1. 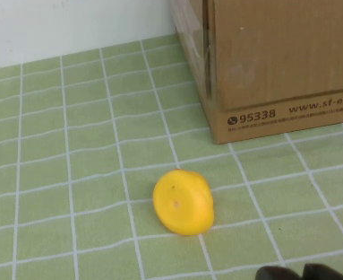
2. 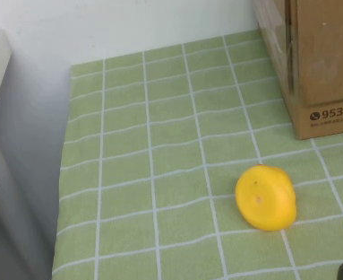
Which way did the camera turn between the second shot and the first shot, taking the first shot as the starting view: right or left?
left
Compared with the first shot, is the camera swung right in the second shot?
no
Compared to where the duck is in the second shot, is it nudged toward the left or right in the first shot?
left
